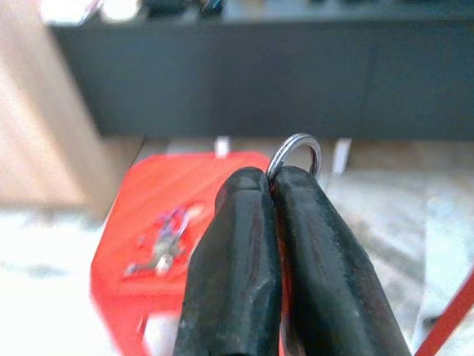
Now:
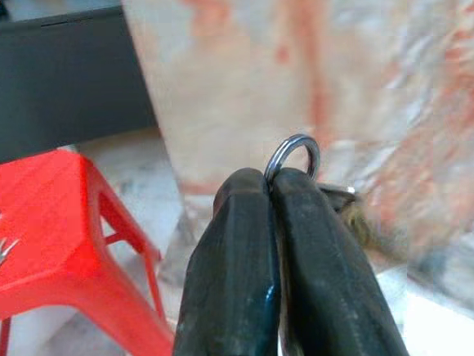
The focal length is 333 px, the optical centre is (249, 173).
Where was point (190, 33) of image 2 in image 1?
out of view
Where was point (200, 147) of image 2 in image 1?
out of view
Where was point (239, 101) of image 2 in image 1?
out of view
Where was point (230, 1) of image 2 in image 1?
out of view
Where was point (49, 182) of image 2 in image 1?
hidden
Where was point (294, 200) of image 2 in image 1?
on the gripper
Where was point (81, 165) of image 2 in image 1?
hidden
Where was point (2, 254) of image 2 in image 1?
hidden
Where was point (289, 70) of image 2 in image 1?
out of view
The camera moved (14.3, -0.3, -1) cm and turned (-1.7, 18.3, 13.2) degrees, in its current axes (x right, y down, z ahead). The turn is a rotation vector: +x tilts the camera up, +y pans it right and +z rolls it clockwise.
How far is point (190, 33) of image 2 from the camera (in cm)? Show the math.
In image 1: out of view, so can't triangulate
Depth ≈ 19.8 cm
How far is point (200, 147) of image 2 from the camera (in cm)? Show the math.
In image 1: out of view, so can't triangulate
Depth ≈ 24.9 cm
